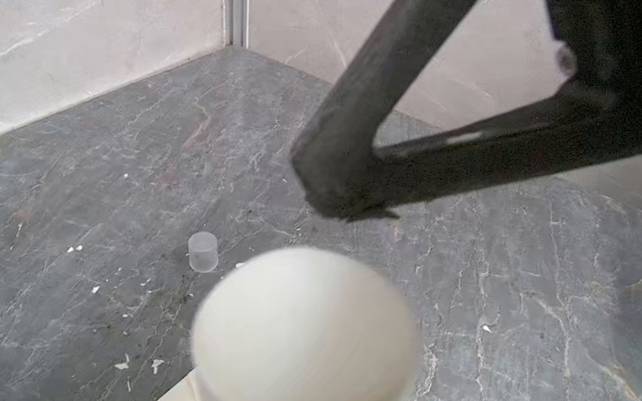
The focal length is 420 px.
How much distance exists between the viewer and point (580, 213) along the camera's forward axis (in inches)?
20.51

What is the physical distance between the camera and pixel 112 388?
0.281m

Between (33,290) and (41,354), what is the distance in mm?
62

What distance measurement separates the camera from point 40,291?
1.080 feet

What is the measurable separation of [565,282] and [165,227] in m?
0.404

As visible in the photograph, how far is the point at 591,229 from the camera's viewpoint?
501mm

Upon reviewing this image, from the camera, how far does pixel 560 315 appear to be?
393mm

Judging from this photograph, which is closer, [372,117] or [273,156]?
[372,117]

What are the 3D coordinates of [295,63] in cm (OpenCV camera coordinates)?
(-4.9, -23.5, 78.6)

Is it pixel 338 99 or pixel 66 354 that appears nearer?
pixel 338 99

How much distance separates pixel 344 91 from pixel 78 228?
39.2cm

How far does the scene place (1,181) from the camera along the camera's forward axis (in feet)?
1.371

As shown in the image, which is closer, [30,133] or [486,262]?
[486,262]

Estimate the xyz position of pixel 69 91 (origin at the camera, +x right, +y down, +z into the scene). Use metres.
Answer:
(-0.342, -0.137, 0.559)

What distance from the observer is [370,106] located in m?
0.076

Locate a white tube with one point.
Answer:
[302,364]

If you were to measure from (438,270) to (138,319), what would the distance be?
10.98 inches

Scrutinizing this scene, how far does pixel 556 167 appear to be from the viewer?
0.288 feet
